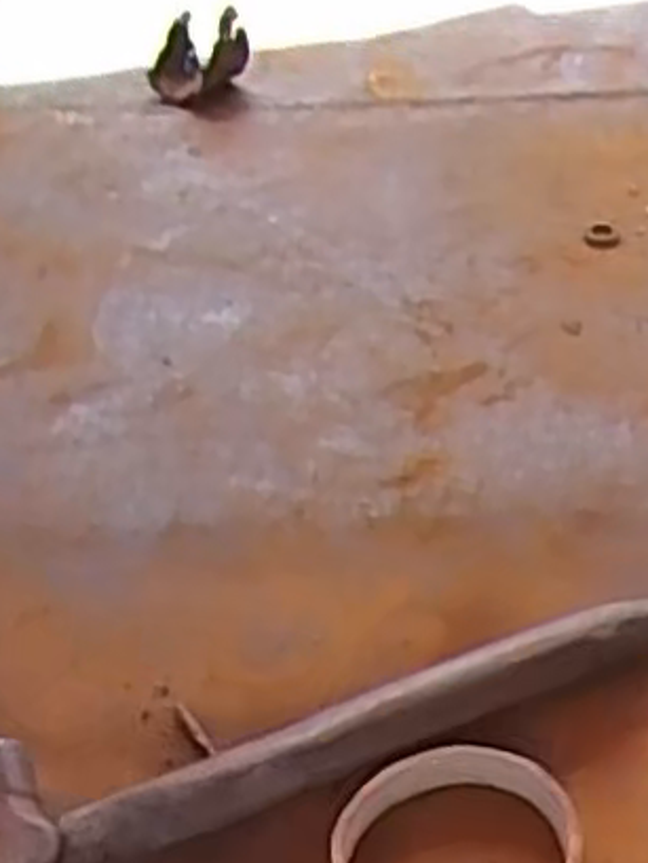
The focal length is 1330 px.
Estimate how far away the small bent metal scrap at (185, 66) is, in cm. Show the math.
Edges: (148, 70), (245, 70)
Real span ≈ 6.6 cm
Apparent span = 245 - 148 = 97 px
Depth = focal length · real span / apparent span = 1330 · 6.6 / 97 = 90.5 cm
